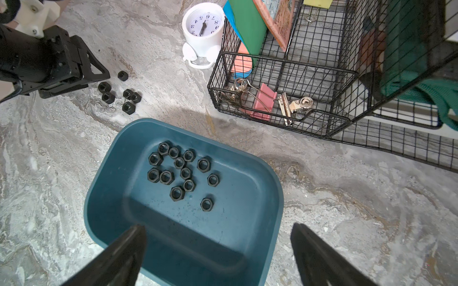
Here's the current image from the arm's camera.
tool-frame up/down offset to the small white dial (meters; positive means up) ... 0.14
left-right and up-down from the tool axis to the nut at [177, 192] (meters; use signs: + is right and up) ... (-0.07, -0.10)
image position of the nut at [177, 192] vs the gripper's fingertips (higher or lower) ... higher
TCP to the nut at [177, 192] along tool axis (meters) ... 0.14
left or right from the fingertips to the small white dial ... left
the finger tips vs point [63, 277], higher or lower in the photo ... higher
